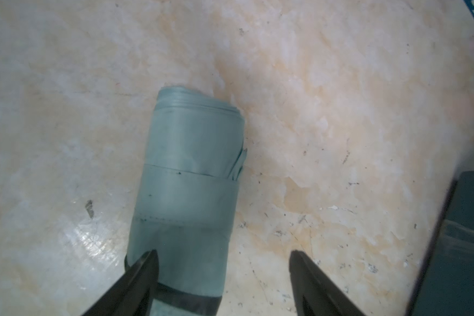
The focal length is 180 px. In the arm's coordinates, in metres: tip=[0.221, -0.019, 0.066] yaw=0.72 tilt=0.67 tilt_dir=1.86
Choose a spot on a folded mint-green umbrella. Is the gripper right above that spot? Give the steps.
Folded mint-green umbrella: at (190, 177)
Going straight down, the gripper lands at: (217, 247)
Gap right in the picture ≈ -0.018 m
Gap up in the picture ≈ 0.041 m
Picture right, in the arm's axes = (cos(yaw), sin(yaw)) = (cos(0.72), sin(0.72)) = (0.752, 0.659)
Picture up, in the arm's axes = (-sin(yaw), cos(yaw)) = (-0.659, 0.752)
Move = gap right × picture right + gap up × picture up = -0.018 × (0.752, 0.659) + 0.041 × (-0.659, 0.752) = (-0.041, 0.019) m
Goal = tip + move = (0.221, -0.019) + (-0.041, 0.019) = (0.180, 0.000) m
Distance to move = √((-0.041)² + 0.019²) = 0.045 m
Lined up (within 0.02 m)? 0.045 ≥ 0.02, so no
